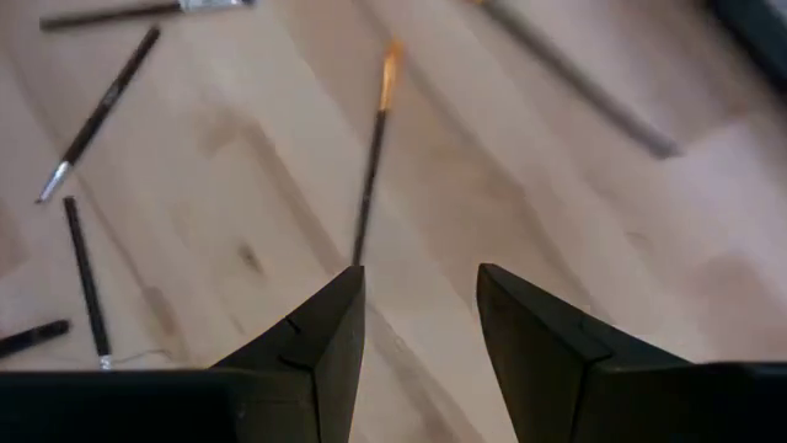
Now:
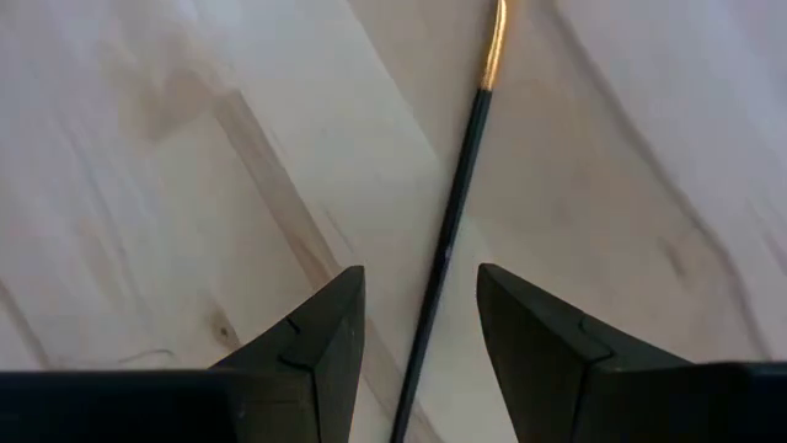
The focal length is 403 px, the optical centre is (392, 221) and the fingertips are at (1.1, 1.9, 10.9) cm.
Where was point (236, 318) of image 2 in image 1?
[256, 248]
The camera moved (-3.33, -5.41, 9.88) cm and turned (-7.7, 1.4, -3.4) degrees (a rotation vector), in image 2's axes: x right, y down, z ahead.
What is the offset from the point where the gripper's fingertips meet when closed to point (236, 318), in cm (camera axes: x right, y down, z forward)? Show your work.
Match in image 1: (256, 248)
Lens distortion: small
Without the rotation = (256, 248) rotated by (7.7, -1.4, 3.4) degrees = (245, 185)
Shift in y = 185 - 318 = -133 px
Pixels from centre = 185 - 221 = -36 px
Depth = (focal length * move down - pixels from centre * move ahead) / shift = (403 * (-5.41) - (-36) * 9.88) / (-133) = (-2180.23 - (-355.68)) / (-133) = -1824.55 / (-133) = 13.7 cm
Right of the camera = (x - centre x) * depth / focal length = (236 - 392) * 13.7 / 403 = -5.3 cm
Down from the camera = (y - centre y) * depth / focal length = (318 - 221) * 13.7 / 403 = 3.3 cm
From the fingertips = (right, down, depth) - fingertips = (-5.3, 3.3, 13.7) - (1.1, 1.9, 10.9) = (-6.4, 1.4, 2.8) cm
If I closed now, would that point be between the fingertips? no
